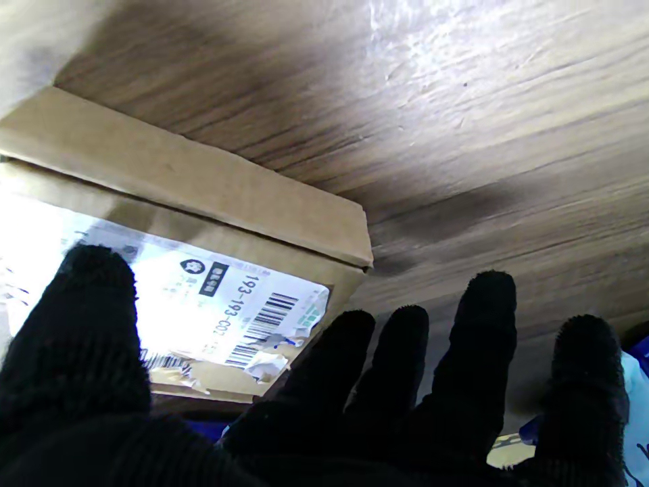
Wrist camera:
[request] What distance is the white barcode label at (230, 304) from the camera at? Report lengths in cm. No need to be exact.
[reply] Looks like 12 cm.
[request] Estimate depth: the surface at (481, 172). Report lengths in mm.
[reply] Its depth is about 136 mm.
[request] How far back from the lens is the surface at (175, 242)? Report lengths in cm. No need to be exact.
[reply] Looks like 11 cm.
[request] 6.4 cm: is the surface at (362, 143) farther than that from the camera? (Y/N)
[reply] Y.
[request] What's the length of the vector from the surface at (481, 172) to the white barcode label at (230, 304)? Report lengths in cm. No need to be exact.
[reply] Looks like 10 cm.
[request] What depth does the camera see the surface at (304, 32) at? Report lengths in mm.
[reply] That's 100 mm.
